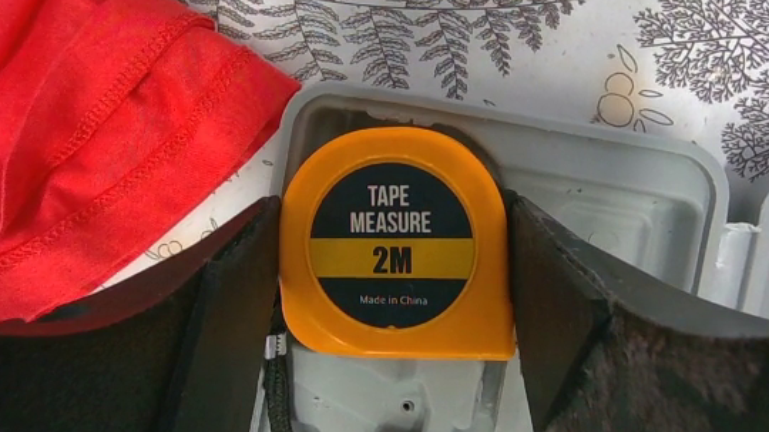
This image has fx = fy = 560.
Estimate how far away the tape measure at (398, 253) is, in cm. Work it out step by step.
Real size: about 5.5 cm
Endpoints: (398, 127), (398, 357)
Size in the image = 357 - 127 = 230 px
Distance = focal length * real size / size in the image = 560 * 5.5 / 230 = 13.4 cm
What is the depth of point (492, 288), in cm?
13.3
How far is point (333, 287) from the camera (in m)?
0.135
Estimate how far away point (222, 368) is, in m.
0.099
